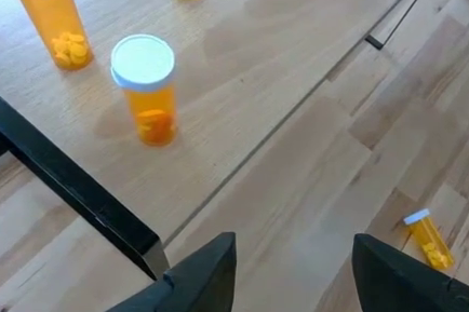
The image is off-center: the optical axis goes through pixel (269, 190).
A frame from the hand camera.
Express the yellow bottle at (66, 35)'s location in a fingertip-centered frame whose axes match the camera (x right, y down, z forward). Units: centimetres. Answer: (-12.0, -10.3, 7.8)
